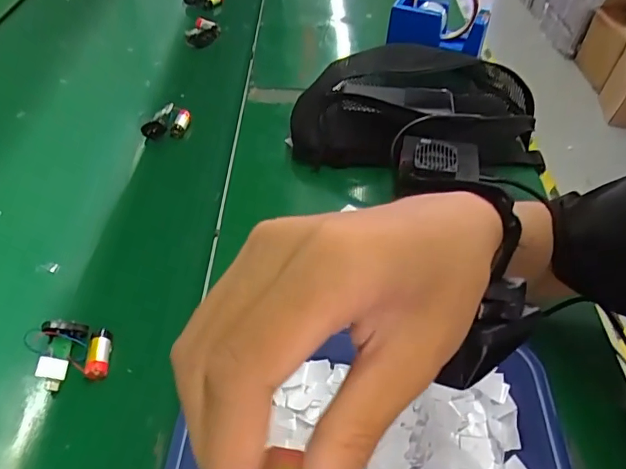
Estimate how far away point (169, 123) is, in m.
0.551
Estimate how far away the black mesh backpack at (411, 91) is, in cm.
56.2
